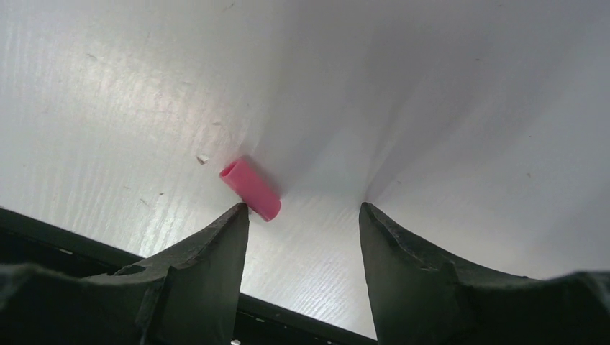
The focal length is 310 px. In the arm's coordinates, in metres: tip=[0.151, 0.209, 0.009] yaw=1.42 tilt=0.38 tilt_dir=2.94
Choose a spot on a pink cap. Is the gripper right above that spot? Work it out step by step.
Pink cap: at (240, 176)
Going straight down, the gripper lands at: (304, 205)
Offset right in the image ≈ -0.029 m
Offset up in the image ≈ 0.017 m
Image right, in the arm's axes = (cos(yaw), sin(yaw)) = (cos(1.42), sin(1.42)) = (0.150, 0.989)
Image up, in the arm's axes = (-sin(yaw), cos(yaw)) = (-0.989, 0.150)
Move = offset right × image right + offset up × image up = -0.029 × (0.150, 0.989) + 0.017 × (-0.989, 0.150) = (-0.021, -0.026) m
Target = tip + move = (0.151, 0.209) + (-0.021, -0.026) = (0.130, 0.183) m
Distance to move = √((-0.021)² + (-0.026)²) = 0.033 m
Lined up (within 0.02 m)? 0.033 ≥ 0.02, so no
